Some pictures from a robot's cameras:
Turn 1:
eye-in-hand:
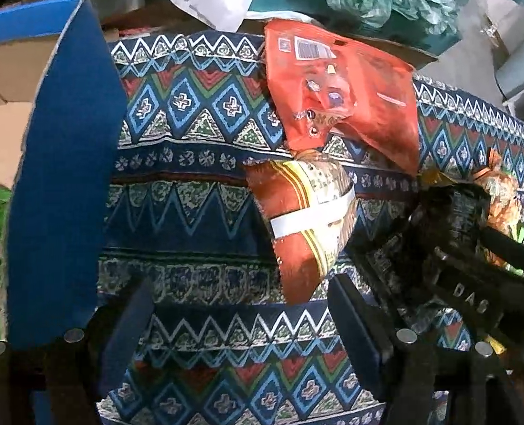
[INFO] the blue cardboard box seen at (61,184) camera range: 106 mm
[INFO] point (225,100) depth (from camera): 193 mm
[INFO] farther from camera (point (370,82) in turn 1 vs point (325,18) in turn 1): Point (325,18) in turn 1
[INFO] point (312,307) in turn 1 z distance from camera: 199 mm
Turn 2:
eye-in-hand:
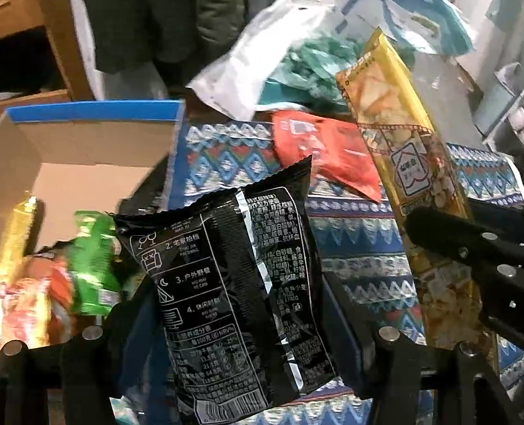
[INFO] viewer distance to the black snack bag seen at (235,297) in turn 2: 100 mm
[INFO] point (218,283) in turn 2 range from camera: 99 mm
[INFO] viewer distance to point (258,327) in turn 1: 183 mm
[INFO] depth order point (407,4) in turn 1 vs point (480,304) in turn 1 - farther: Point (407,4) in turn 1
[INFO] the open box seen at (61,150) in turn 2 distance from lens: 295 mm
